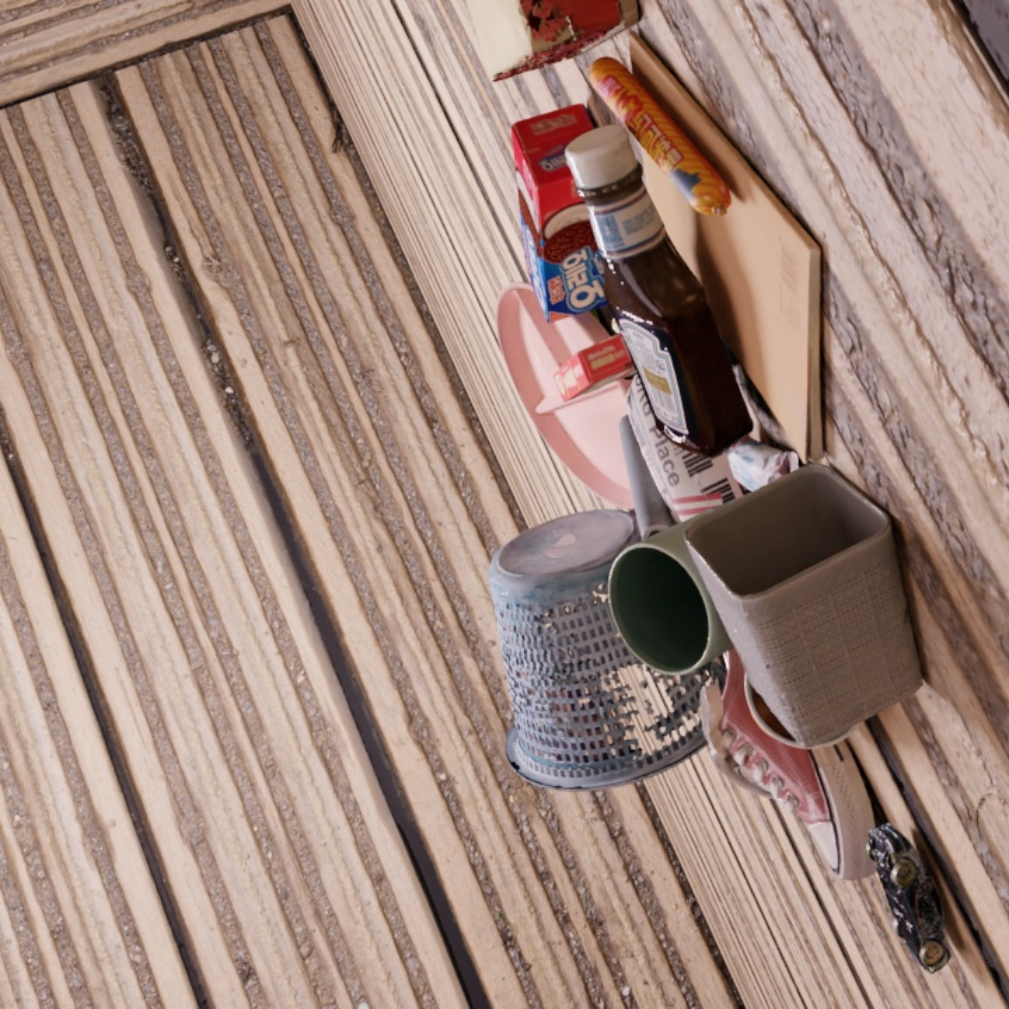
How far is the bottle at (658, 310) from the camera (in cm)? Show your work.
Opposite edges: (585, 132), (719, 456)
True span ~ 20.1 cm
Apparent span = sqrt((719 - 585)**2 + (456 - 132)**2) = 351 px
Focal length ~ 1290 px
Depth = focal length * true span / apparent span = 1290 * 20.1 / 351 = 73.9 cm
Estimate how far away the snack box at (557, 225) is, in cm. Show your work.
Opposite edges: (550, 111), (572, 315)
True span ~ 15.3 cm
Apparent span = sqrt((572 - 550)**2 + (315 - 111)**2) = 205 px
Depth = focal length * true span / apparent span = 1290 * 15.3 / 205 = 96.3 cm
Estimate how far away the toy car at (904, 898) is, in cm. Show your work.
Opposite edges: (886, 823), (938, 970)
True span ~ 10.4 cm
Apparent span = sqrt((938 - 886)**2 + (970 - 823)**2) = 156 px
Depth = focal length * true span / apparent span = 1290 * 10.4 / 156 = 86.0 cm
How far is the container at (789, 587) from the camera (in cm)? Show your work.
Opposite edges: (766, 485), (873, 716)
True span ~ 13.7 cm
Apparent span = sqrt((873 - 766)**2 + (716 - 485)**2) = 255 px
Depth = focal length * true span / apparent span = 1290 * 13.7 / 255 = 69.3 cm
